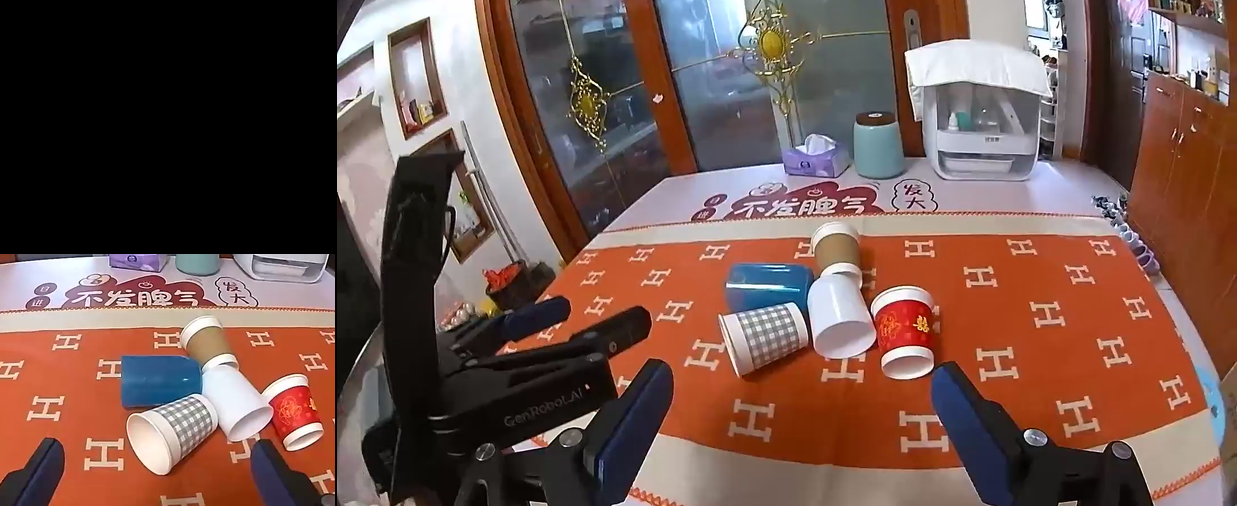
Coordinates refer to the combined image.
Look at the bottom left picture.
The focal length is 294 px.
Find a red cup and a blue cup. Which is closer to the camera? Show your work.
Red cup: at (293, 411), depth: about 32.3 cm
Blue cup: at (159, 380), depth: about 35.7 cm
Depths: 32.3 < 35.7
Answer: red cup
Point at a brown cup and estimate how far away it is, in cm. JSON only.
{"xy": [207, 342], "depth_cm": 41.3}
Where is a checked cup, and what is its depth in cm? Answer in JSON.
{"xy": [174, 430], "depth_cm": 28.9}
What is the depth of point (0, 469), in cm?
30.0
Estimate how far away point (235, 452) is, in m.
0.340
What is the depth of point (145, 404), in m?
0.364
